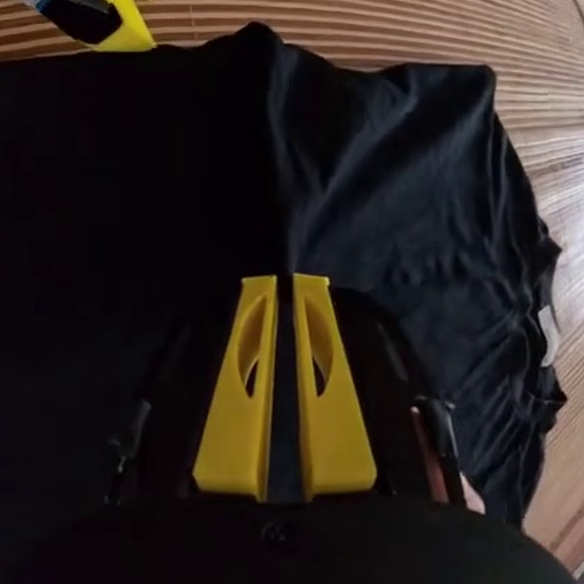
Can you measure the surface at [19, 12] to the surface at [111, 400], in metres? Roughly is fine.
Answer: It comes to 0.31 m.
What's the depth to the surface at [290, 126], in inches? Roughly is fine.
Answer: Somewhere near 12 in.
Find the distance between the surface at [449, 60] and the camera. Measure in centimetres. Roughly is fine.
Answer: Maybe 40 cm.
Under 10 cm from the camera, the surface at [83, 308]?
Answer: Nope.
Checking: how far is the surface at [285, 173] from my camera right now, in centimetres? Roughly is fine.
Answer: Looks like 28 cm.
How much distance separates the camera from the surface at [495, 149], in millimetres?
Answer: 429 mm, roughly.
